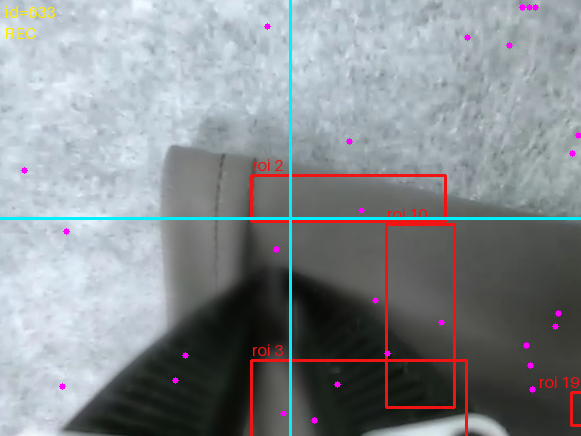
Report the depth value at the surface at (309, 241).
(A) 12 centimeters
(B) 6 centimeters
A
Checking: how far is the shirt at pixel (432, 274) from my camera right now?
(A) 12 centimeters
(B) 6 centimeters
A
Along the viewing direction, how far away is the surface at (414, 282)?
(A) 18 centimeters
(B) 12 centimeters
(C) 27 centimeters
B
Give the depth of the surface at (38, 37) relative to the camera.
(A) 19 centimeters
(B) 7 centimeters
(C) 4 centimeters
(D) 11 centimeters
D
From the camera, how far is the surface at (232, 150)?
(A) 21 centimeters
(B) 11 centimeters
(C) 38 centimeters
B
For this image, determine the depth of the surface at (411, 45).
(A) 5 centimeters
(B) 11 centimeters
B
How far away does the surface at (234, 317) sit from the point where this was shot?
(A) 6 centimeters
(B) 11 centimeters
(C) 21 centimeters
B
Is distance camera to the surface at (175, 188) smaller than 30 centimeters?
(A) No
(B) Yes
B
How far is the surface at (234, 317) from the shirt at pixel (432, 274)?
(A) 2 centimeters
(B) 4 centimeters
B
